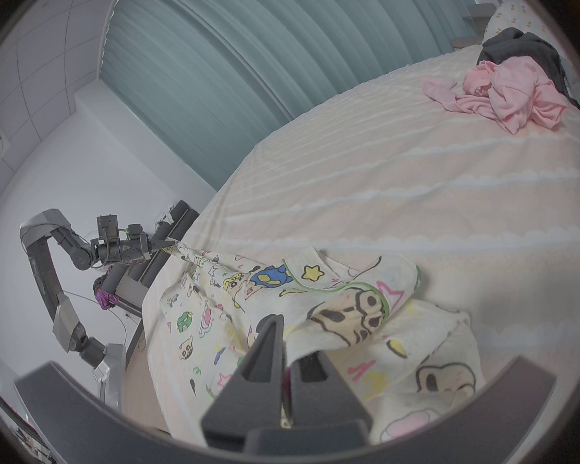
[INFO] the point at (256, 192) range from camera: 51.3 cm
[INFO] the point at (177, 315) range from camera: 29.1 cm
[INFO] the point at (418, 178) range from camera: 17.4 cm
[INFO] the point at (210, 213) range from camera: 72.5 cm
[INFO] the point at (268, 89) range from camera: 105.6 cm
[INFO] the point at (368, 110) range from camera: 40.3 cm
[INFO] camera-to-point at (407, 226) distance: 15.2 cm
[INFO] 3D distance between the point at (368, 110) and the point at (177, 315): 71.7 cm
